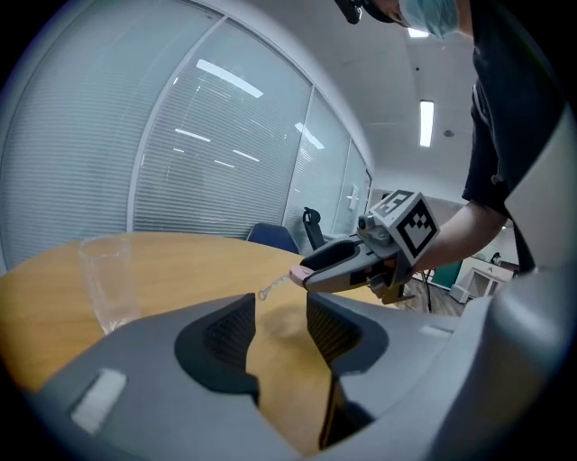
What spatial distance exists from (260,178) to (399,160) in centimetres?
400.0

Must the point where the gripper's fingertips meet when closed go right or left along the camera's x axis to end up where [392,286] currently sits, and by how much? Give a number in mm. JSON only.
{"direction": "right", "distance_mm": 122}

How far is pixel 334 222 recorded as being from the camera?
6.637 ft

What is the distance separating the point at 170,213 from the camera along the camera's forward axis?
0.637 metres

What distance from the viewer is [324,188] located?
1612 millimetres

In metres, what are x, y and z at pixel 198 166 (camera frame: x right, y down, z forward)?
(-0.515, -0.366, 0.681)

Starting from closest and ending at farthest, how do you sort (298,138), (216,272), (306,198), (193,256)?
1. (216,272)
2. (193,256)
3. (298,138)
4. (306,198)

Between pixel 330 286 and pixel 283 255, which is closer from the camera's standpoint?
pixel 330 286

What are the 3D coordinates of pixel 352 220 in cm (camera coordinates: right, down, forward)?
(138.3, -16.2, 265.0)

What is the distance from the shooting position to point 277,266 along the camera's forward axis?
1.540 feet

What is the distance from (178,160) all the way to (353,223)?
299.4cm

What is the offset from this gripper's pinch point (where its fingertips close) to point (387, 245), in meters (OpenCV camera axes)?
(0.113, -0.033, 0.030)

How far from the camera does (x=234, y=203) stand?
2.963ft

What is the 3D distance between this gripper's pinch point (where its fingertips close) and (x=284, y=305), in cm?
19.0

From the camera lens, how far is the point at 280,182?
1.132 m

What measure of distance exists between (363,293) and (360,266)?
1.080 feet

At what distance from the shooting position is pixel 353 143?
2.002 m

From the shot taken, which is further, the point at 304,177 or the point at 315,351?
the point at 304,177

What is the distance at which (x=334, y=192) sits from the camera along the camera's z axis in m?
1.808

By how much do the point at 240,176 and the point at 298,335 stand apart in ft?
3.060

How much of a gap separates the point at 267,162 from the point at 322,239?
913 millimetres

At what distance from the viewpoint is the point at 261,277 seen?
14.40 inches

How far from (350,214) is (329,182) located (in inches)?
43.28

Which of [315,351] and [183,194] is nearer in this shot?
[315,351]

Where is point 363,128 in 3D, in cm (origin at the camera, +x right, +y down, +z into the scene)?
(160.0, -206.4, 220.8)

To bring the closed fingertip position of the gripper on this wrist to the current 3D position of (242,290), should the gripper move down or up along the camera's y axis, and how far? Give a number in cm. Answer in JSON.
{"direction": "down", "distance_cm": 8.8}

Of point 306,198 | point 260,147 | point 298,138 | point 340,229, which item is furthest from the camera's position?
point 340,229
